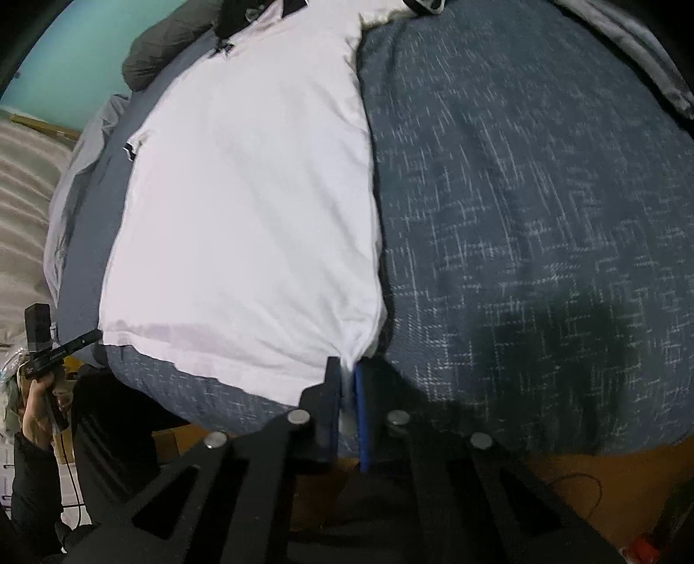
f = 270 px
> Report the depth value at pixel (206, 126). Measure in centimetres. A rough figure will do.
26cm.
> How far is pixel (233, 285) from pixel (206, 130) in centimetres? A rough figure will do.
24cm.
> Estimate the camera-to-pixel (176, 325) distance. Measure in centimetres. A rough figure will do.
20cm.
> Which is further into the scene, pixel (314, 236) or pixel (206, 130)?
Pixel (206, 130).
